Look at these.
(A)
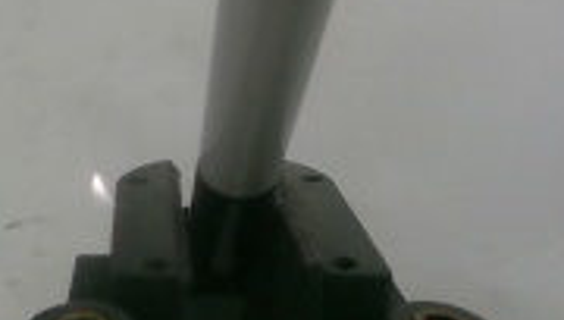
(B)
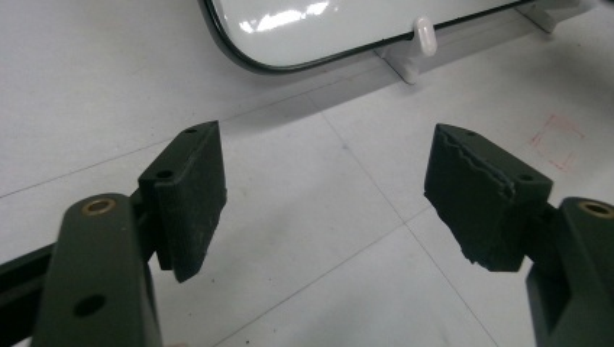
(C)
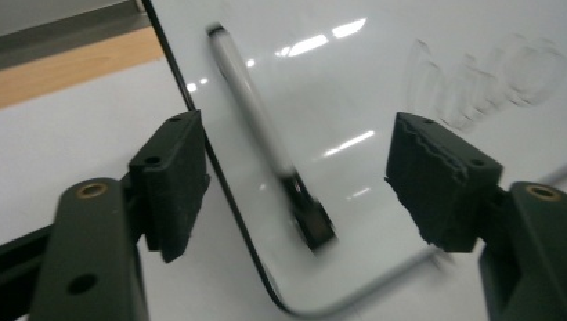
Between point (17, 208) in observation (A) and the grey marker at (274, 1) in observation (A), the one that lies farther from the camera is point (17, 208) in observation (A).
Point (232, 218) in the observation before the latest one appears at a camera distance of 14 centimeters.
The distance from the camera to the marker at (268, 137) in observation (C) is 15 centimeters.
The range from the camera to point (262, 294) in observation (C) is 20 centimeters.
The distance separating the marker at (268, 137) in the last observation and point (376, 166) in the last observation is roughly 7 centimeters.
